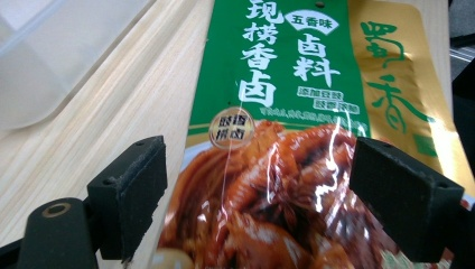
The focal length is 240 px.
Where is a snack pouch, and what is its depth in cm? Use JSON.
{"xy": [318, 77], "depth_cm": 14.8}
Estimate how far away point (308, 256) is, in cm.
10.6
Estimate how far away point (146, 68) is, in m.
0.161
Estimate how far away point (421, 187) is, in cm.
6.4
